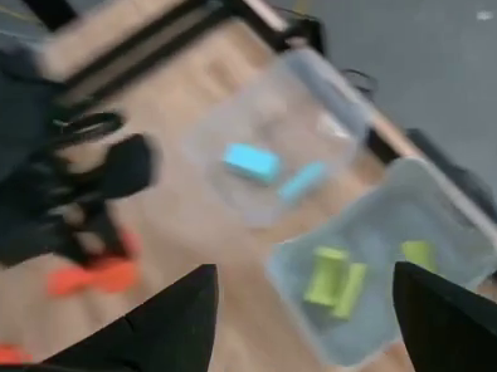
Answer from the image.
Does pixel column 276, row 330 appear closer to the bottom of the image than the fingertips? Yes.
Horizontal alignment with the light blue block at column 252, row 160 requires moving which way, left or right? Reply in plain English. The light blue block at column 252, row 160 is positioned to the gripper's left.
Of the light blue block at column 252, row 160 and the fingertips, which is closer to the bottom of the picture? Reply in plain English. The fingertips are nearer the bottom of the picture than the light blue block at column 252, row 160.
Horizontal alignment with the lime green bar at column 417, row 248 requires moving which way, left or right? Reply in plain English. The lime green bar at column 417, row 248 is positioned to the gripper's right.
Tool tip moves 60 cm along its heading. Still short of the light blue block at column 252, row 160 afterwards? no
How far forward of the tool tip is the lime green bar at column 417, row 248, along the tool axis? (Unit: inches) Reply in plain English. To be level with the lime green bar at column 417, row 248, the gripper must still advance 12.2 in.
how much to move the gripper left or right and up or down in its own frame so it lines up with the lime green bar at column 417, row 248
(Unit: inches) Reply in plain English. In gripper coordinates, pointing the fingers straight at the lime green bar at column 417, row 248 calls for a shift of 5.9 in to the right and 5.6 in down.
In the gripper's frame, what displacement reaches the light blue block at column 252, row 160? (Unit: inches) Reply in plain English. The hand-frame displacement from the fingertips to the light blue block at column 252, row 160 is 1.4 in to the left, 2.5 in down and 15.7 in forward.
